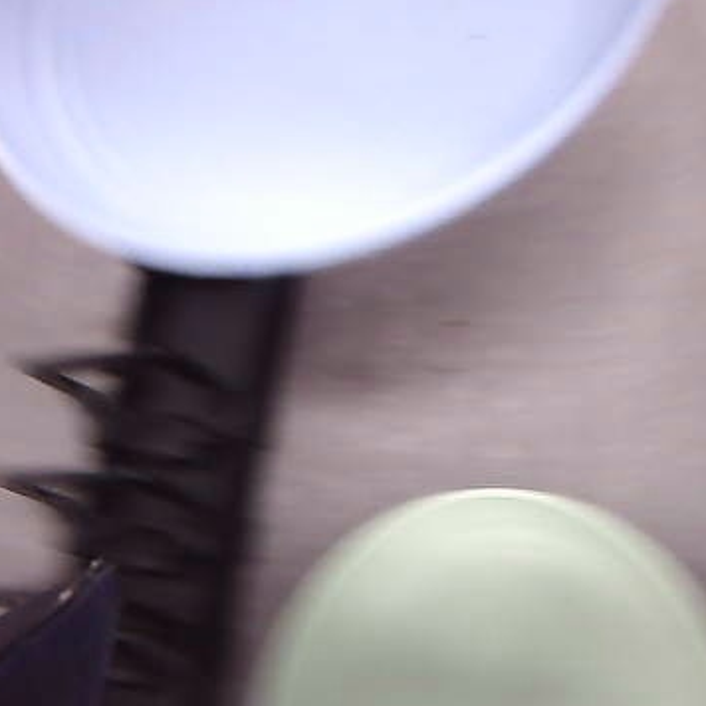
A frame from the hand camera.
If the plate rack located at (171, 588) swapped spots with whatever lies at the centre of the frame, would the centre item head right or left?
a: left
b: right
a: left
Is the green plate located at (506, 693) farther from the right or left edge of the photo?
a: left
b: right
a: left
